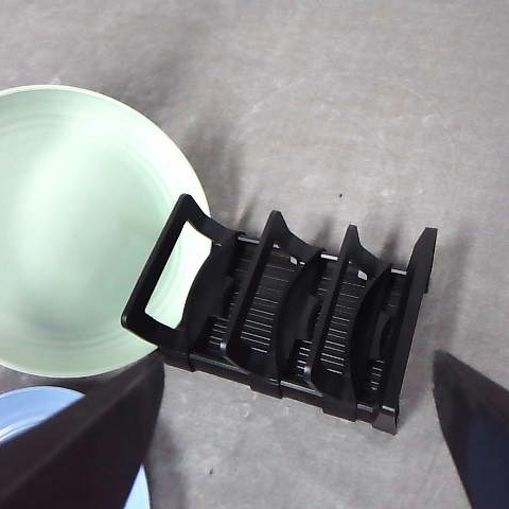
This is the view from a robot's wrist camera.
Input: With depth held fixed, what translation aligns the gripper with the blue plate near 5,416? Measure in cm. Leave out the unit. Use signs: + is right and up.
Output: [-22.4, -17.7]
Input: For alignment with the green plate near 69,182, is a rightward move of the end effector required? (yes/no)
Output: no
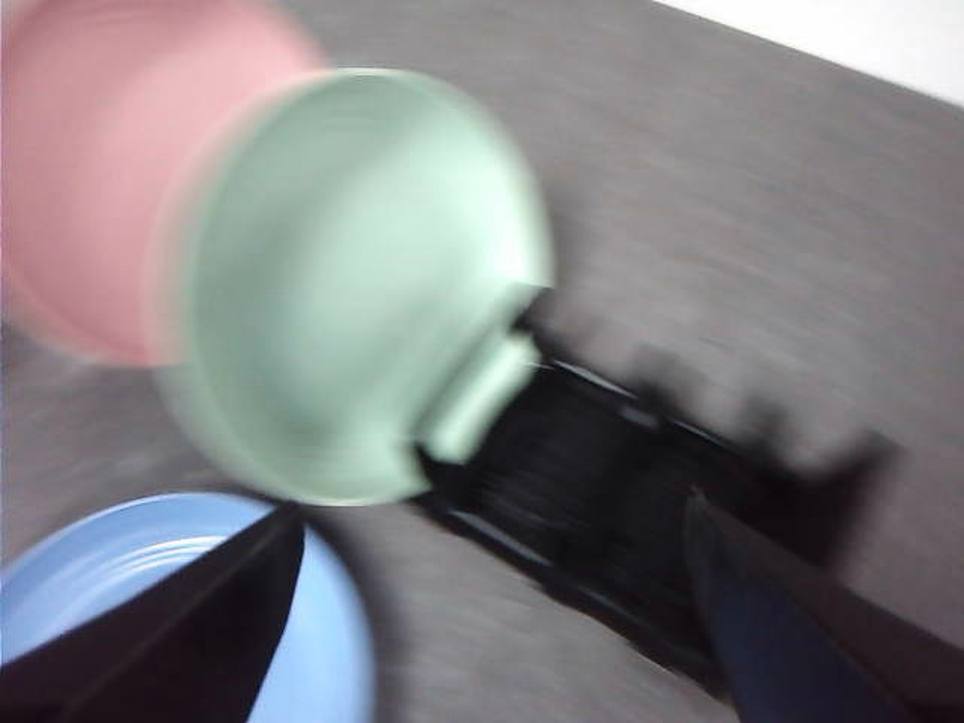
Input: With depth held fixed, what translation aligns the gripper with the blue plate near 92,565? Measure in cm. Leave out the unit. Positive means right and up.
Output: [-20.4, -15.0]
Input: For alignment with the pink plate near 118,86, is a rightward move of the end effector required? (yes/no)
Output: no
